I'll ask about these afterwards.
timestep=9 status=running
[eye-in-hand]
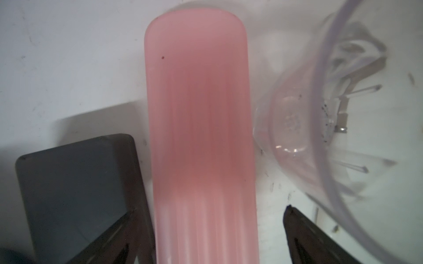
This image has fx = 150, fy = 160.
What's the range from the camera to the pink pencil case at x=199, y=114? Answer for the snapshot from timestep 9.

10.3 cm

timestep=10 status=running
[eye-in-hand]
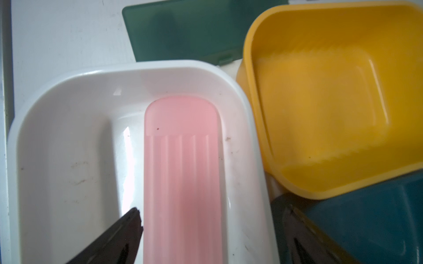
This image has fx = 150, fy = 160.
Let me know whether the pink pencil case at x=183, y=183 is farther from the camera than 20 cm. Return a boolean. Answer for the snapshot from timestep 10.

false

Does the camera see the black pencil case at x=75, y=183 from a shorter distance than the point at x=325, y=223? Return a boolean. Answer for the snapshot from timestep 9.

true

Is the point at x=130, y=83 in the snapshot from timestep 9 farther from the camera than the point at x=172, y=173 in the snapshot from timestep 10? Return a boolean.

false

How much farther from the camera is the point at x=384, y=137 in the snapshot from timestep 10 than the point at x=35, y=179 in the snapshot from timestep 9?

11.0 cm

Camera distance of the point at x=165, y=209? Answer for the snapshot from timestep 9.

10.0 cm

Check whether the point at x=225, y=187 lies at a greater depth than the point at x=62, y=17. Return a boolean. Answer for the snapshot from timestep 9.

false

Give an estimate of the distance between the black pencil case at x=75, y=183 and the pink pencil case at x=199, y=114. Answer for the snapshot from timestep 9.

9.7 cm

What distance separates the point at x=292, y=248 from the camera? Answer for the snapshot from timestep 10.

8.1 cm

